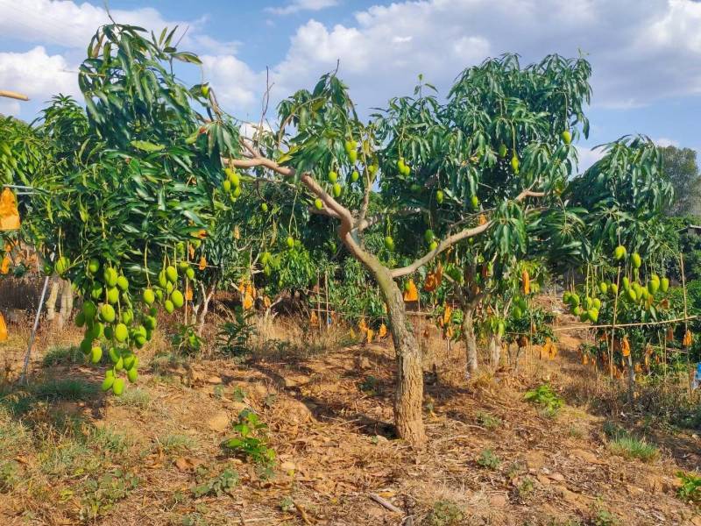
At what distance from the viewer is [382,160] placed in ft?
17.1

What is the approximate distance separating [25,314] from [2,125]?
26.1 ft

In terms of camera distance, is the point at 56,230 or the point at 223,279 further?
the point at 223,279

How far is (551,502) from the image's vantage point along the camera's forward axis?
425 cm

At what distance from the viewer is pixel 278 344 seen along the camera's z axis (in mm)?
7992

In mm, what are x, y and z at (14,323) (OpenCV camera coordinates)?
(-4980, 903, 9516)

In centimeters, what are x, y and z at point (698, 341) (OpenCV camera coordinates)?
(515, 116, 949)

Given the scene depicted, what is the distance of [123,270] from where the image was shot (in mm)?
3553

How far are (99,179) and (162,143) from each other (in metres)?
0.52

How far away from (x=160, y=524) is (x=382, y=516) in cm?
131

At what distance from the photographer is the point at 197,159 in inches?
150

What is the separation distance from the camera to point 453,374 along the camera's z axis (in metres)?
7.21

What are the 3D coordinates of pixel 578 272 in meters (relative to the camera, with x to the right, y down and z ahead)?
(1.85, 0.07, 5.21)

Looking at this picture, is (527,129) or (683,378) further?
(683,378)

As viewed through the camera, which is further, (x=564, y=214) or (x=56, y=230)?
(x=564, y=214)

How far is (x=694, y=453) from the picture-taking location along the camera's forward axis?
5758 millimetres

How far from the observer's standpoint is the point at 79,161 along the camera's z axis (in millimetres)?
3604

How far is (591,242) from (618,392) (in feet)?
11.7

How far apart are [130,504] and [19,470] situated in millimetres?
831

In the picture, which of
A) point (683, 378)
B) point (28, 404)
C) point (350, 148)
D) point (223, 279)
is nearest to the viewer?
point (350, 148)

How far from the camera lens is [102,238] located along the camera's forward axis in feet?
10.9

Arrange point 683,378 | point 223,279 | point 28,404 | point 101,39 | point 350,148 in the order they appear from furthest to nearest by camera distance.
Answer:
point 223,279
point 683,378
point 28,404
point 350,148
point 101,39

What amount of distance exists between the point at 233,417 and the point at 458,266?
2.64 metres
